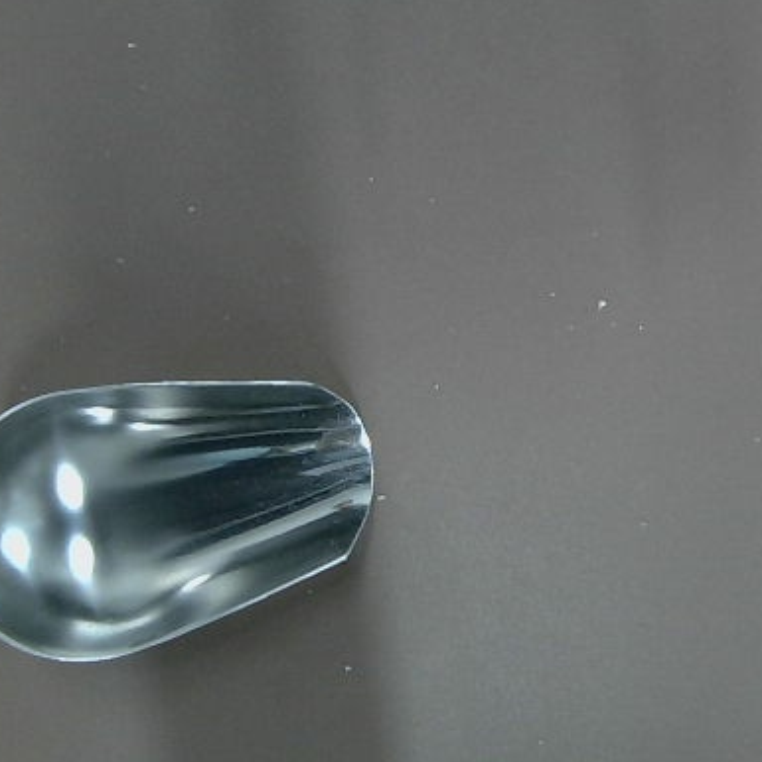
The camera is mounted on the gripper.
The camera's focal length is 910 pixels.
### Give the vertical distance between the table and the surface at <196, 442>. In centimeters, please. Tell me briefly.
Its height is 1.6 cm.

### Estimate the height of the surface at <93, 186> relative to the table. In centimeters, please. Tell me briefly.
Its height is 0.0 cm.

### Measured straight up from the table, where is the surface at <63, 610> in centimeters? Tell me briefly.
Its height is 3.5 cm.

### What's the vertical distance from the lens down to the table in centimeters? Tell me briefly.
The camera is at 35.0 cm.

